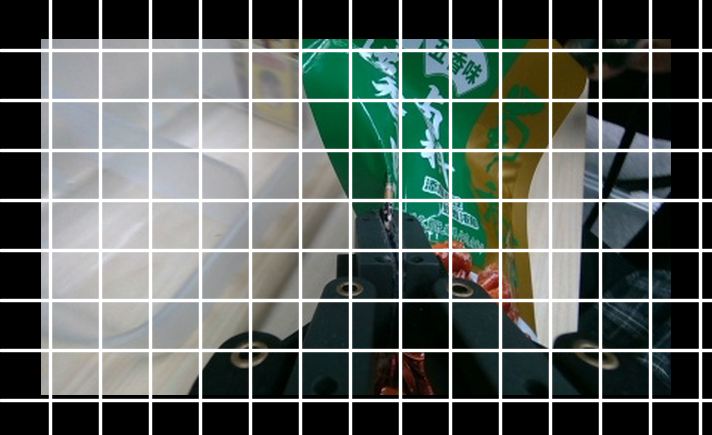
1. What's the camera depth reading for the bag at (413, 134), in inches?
5.5 inches
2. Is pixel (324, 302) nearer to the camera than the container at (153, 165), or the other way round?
Pixel (324, 302)
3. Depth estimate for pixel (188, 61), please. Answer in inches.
9.9 inches
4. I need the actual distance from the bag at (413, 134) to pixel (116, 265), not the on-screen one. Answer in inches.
6.9 inches
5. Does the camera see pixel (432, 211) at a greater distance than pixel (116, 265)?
No
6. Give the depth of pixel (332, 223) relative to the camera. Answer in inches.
8.5 inches
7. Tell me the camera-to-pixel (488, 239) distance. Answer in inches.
6.2 inches
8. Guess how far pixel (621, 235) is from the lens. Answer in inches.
46.1 inches
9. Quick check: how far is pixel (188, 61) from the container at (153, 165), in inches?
4.7 inches
